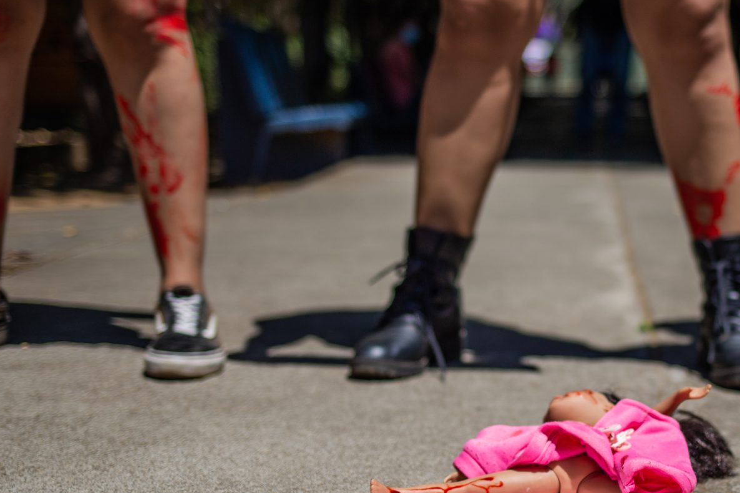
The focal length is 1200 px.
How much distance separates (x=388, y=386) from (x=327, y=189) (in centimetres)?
486

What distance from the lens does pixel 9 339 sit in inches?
120

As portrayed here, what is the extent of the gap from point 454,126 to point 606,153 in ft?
25.3

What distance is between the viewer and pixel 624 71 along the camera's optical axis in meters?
11.0

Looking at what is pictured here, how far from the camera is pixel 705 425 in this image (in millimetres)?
1924

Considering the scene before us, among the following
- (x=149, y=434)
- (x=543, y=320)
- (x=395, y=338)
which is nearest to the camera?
(x=149, y=434)

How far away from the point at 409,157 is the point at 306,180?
216 cm

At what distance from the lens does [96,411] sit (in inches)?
93.4

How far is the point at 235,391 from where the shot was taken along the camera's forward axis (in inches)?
99.1

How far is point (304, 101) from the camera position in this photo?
945 centimetres

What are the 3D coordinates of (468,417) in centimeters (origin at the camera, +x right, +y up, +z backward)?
(19, -33, -227)

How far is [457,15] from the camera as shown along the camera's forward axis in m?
2.69

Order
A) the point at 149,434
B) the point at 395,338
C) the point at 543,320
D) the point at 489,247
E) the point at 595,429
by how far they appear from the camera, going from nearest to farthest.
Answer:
the point at 595,429, the point at 149,434, the point at 395,338, the point at 543,320, the point at 489,247

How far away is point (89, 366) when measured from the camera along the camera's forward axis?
2.73 meters

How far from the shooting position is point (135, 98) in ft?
9.48

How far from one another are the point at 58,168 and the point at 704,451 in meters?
7.11

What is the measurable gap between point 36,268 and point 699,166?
240 cm

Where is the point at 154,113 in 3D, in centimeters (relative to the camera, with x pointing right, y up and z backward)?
(-49, 31, -287)

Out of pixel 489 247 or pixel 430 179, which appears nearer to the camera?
pixel 430 179

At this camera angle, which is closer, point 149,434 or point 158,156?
point 149,434

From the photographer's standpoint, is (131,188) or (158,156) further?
(131,188)

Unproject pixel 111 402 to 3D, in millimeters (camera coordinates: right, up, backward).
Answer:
(-498, -308, -2432)

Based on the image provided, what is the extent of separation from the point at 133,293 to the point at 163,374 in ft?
3.71
